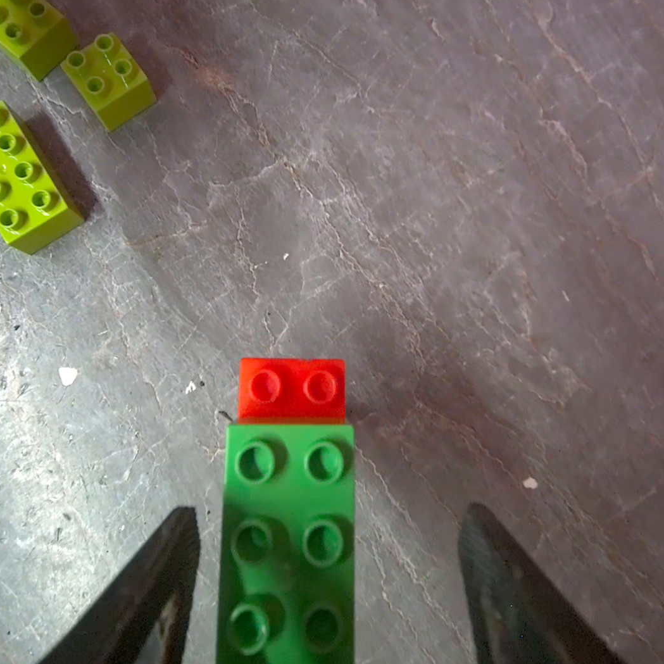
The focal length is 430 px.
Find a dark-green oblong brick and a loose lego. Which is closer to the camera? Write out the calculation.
Dark-green oblong brick: pixel (288, 533), depth ≈ 10.0 cm
Loose lego: pixel (12, 176), depth ≈ 20.6 cm
Comparison: 10.0 < 20.6
Answer: dark-green oblong brick
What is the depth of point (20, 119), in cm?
22.2
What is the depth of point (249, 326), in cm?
22.4
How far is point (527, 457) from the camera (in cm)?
22.7
